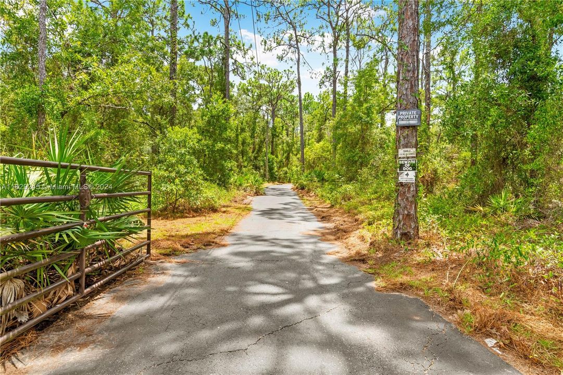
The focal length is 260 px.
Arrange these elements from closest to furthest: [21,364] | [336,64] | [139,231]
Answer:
[21,364]
[139,231]
[336,64]

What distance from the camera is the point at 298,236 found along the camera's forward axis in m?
7.13

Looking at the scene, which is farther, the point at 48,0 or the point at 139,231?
the point at 48,0

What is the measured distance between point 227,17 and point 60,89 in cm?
1033

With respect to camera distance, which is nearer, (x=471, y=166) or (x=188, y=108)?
(x=471, y=166)

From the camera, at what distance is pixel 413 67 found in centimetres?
507

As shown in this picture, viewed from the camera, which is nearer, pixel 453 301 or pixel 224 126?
pixel 453 301

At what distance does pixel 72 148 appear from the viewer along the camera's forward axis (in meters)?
2.96

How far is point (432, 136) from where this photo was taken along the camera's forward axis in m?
11.6

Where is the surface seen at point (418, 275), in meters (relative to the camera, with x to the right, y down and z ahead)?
(2.07, 1.32, 3.95)

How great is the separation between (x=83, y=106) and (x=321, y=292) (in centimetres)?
1339

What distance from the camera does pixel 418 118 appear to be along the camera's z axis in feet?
16.4

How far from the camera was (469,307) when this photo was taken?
2938 millimetres

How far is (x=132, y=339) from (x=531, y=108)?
320 inches

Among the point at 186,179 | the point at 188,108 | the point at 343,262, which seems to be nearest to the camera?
the point at 343,262

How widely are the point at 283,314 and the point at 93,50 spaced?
17273mm

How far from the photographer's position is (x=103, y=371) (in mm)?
1984

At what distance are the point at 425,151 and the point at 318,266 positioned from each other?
7416 mm

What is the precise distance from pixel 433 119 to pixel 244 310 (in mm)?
9657

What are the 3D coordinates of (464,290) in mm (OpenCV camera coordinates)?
(2259, 1274, 3232)

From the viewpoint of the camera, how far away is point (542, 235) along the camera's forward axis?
178 inches

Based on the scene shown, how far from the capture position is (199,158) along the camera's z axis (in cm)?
1376

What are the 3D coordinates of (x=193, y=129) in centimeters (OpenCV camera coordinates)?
(-431, -284, 1284)
